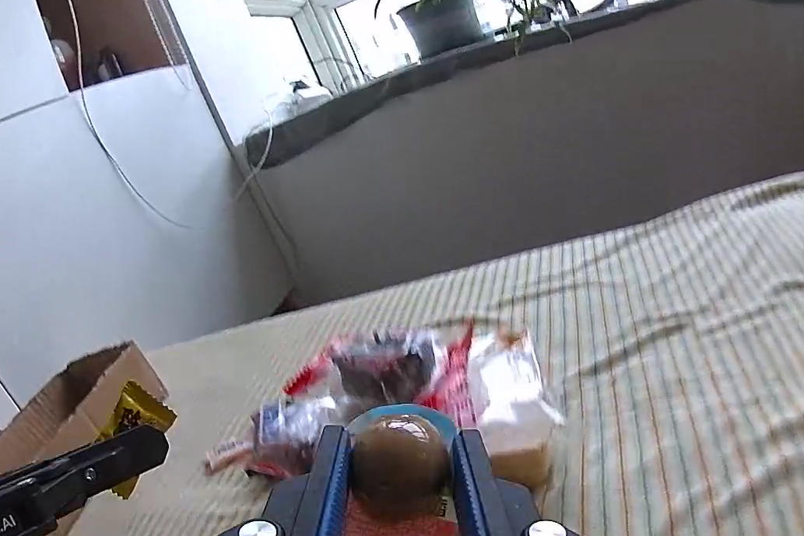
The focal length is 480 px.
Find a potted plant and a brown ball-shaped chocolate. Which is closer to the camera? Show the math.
Potted plant: pixel (441, 20), depth ≈ 71.7 cm
Brown ball-shaped chocolate: pixel (398, 466), depth ≈ 10.6 cm
Compare the depths: 10.6 < 71.7
Answer: brown ball-shaped chocolate
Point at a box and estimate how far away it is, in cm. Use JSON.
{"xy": [35, 438], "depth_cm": 41.6}
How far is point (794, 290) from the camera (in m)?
0.22
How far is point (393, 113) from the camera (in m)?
0.75
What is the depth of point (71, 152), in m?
0.53
